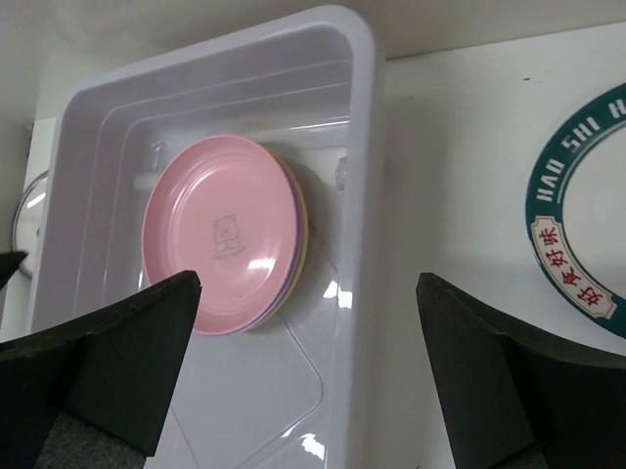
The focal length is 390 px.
Distance from the fingertips to the green-rimmed plate at pixel (540, 195): 20.8 cm.
The gap between the jaw tips and the lavender plate at pixel (295, 252) is about 18.4 cm.
To center on the pink plate at pixel (220, 234), the arm must translate left.
Measured from the fingertips, the yellow plate at pixel (303, 215) is 19.4 cm away.
Measured along the approach axis, the fingertips are short of the pink plate at pixel (220, 234) by 17.1 cm.
